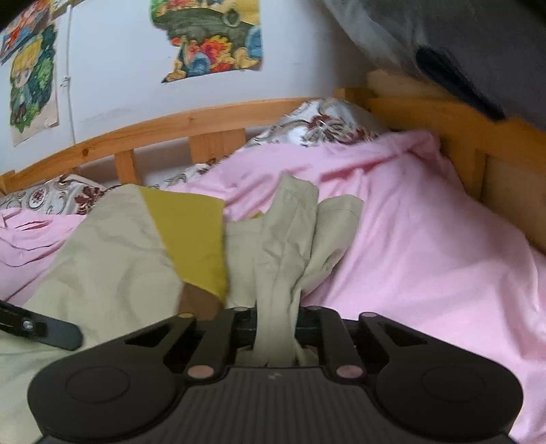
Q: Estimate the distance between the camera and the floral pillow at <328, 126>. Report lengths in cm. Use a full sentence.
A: The distance between the lens and the floral pillow at <328, 126> is 32.5 cm.
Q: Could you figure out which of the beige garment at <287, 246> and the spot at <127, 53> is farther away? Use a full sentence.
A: Between the beige garment at <287, 246> and the spot at <127, 53>, the object deeper in the scene is the spot at <127, 53>.
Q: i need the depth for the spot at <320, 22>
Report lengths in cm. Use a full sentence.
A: The distance from the camera to the spot at <320, 22> comes out to 42.6 cm.
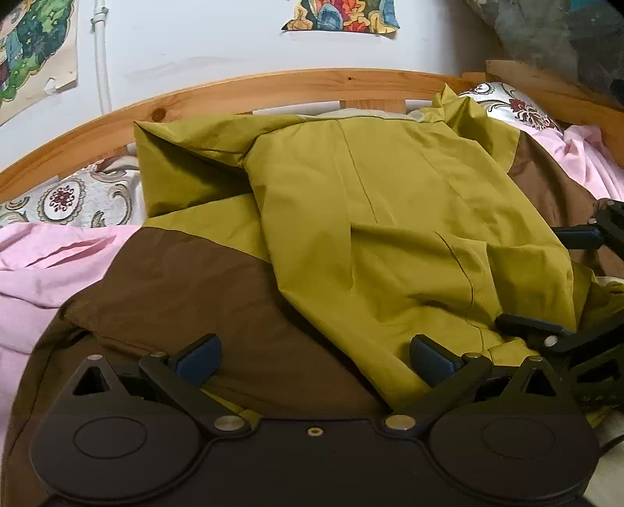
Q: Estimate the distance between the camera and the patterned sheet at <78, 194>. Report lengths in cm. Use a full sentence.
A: The distance between the lens and the patterned sheet at <78, 194> is 25.1 cm.
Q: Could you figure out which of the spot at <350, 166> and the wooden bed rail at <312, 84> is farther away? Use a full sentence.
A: Between the spot at <350, 166> and the wooden bed rail at <312, 84>, the object deeper in the scene is the wooden bed rail at <312, 84>.
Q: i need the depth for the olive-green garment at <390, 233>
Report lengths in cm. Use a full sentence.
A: The distance from the camera to the olive-green garment at <390, 233> comes out to 16.3 cm.
